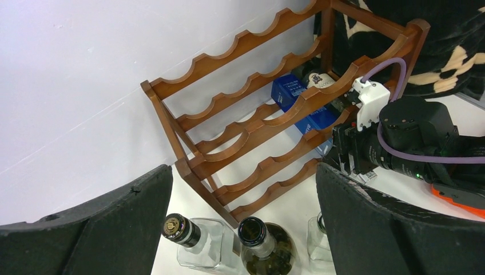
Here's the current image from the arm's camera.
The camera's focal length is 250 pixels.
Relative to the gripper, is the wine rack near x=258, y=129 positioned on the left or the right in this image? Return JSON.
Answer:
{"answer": "right"}
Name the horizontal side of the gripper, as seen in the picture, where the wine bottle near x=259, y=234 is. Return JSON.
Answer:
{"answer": "right"}
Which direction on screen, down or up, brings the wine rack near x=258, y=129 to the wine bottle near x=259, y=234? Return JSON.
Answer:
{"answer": "down"}
